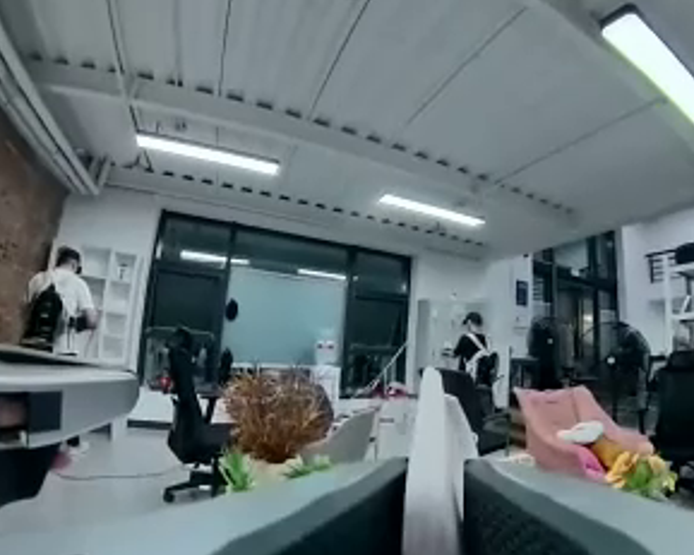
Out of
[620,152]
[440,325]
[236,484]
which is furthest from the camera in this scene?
[440,325]

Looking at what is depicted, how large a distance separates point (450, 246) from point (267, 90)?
3.287 metres

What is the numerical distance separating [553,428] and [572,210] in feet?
9.333

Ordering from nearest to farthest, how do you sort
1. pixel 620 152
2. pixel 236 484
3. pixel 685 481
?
pixel 236 484
pixel 685 481
pixel 620 152

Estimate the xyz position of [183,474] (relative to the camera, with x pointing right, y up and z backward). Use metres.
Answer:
(-1.300, -1.458, -2.567)

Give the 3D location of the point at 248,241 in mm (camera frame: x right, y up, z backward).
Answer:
(-1281, 464, -4797)

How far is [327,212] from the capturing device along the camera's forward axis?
15.802 ft

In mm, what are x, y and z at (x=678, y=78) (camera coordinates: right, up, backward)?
(1619, 1075, -1217)

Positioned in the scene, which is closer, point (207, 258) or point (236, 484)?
point (236, 484)

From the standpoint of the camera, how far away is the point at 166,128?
10.669ft

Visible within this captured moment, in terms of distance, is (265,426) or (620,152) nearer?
(265,426)

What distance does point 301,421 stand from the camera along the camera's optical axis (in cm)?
62.3

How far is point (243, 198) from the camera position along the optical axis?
4528mm

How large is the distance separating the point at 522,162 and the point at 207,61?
105.78 inches

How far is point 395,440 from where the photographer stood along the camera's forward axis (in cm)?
353.1

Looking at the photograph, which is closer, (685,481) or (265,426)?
(265,426)

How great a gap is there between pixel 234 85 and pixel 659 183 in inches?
154.14

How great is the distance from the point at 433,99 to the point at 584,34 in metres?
1.226

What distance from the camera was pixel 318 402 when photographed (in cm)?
64.7

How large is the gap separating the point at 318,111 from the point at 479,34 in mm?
1410

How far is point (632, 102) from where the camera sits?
1853mm

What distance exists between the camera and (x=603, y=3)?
1.293m

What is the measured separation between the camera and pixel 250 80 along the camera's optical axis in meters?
2.527
